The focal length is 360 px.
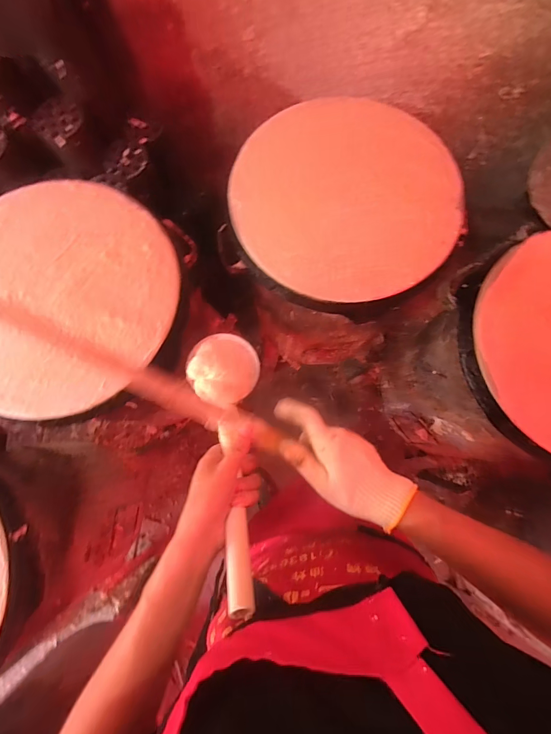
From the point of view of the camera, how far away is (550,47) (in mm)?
821

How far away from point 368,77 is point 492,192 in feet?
1.970

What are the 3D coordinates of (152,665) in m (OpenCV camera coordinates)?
(-0.102, 0.246, 0.295)

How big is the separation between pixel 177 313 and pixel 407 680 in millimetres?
484

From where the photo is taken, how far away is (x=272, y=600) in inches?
14.37

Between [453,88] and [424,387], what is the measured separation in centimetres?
81.1

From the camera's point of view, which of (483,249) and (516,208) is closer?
(516,208)

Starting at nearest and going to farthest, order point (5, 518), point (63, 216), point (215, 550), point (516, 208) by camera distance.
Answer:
point (215, 550) < point (5, 518) < point (63, 216) < point (516, 208)

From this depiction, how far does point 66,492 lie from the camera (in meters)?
0.657

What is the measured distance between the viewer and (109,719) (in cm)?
27.3

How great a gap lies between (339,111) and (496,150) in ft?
2.648

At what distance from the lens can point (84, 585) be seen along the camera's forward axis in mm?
689

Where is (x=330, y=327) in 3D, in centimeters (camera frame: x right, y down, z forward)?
(10.7, -7.7, 69.2)

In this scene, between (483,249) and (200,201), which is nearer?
(200,201)

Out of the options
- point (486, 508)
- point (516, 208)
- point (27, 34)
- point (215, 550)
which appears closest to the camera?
point (215, 550)

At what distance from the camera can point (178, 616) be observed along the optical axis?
308 millimetres

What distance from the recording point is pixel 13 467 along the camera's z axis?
1.939ft

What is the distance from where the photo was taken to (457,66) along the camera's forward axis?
88.8cm

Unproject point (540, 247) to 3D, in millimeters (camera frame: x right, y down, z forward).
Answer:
(414, -186, 558)

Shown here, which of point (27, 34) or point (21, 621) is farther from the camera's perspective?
point (27, 34)

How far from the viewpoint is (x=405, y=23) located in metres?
0.818

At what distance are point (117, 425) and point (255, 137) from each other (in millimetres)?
1026

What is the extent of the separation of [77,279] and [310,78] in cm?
86.1
